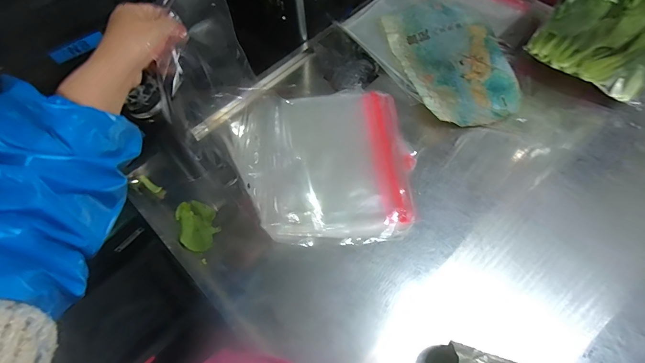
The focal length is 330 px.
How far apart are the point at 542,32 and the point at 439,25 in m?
0.235

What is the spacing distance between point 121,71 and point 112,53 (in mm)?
19

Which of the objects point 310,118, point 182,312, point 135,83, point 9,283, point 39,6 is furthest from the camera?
point 182,312

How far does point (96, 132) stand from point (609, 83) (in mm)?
864

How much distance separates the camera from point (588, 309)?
54.4cm

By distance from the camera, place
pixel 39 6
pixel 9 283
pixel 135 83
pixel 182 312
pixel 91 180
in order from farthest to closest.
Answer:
pixel 182 312, pixel 39 6, pixel 135 83, pixel 91 180, pixel 9 283

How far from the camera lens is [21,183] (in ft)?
0.872

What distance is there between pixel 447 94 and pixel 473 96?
59 millimetres

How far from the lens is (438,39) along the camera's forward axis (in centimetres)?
82.5

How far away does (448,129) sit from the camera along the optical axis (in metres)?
0.719

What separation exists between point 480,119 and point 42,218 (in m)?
0.735

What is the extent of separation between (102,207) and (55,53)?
350 mm

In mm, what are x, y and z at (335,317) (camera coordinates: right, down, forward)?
(22, 226, 553)

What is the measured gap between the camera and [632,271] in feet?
1.894

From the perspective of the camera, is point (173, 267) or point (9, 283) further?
point (173, 267)

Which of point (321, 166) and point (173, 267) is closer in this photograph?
point (321, 166)

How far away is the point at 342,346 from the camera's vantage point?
53.5 centimetres

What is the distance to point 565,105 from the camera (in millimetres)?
742

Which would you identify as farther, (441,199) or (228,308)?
(441,199)

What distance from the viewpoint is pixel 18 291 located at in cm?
22.3

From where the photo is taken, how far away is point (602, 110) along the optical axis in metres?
0.701

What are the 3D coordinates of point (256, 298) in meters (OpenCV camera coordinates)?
(-0.116, 0.205, 0.583)

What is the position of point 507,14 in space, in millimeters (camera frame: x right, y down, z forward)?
(462, -417, 833)
